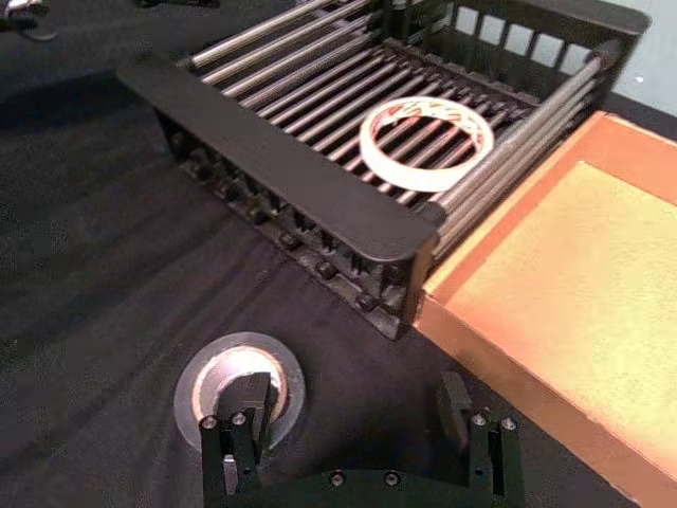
In this image, the depth of the point at (595, 396) is roughly 20.7 cm.
The segment joining the brown box at pixel (549, 275) and the roll at pixel (190, 385) has a length of 21.0 cm.
The point at (496, 275) lies at roughly 25.2 cm from the camera.
